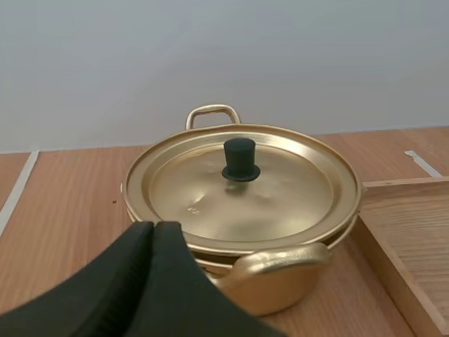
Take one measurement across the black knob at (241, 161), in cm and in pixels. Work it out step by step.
Actual size ≈ 3.1 cm
Edge pixels: (241, 137), (241, 181)
Size in the image = 181 − 137 = 44 px
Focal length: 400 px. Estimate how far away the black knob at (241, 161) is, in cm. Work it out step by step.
Distance = focal length × actual size / size in the image = 400 × 3.1 / 44 = 28.2 cm
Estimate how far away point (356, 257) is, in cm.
31.9
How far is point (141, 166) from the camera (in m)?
0.313
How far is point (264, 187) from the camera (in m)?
0.276
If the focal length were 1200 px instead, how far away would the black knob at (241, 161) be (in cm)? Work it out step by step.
Distance = focal length × actual size / size in the image = 1200 × 3.1 / 44 = 84.5 cm
